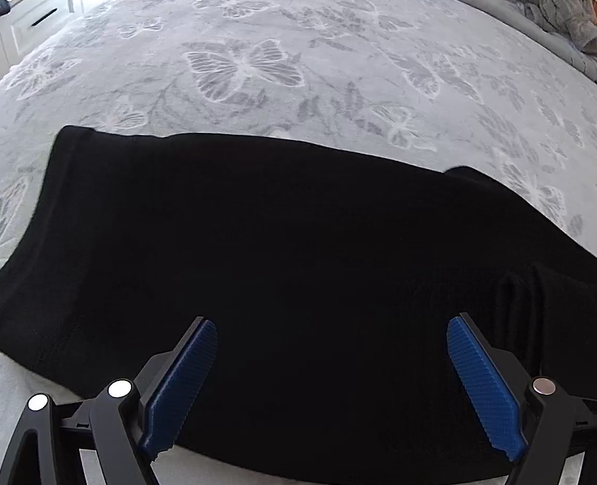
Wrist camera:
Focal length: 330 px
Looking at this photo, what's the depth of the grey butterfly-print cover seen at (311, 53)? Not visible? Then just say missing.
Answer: 339 millimetres.
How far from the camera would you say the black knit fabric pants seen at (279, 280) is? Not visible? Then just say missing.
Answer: 187 millimetres.
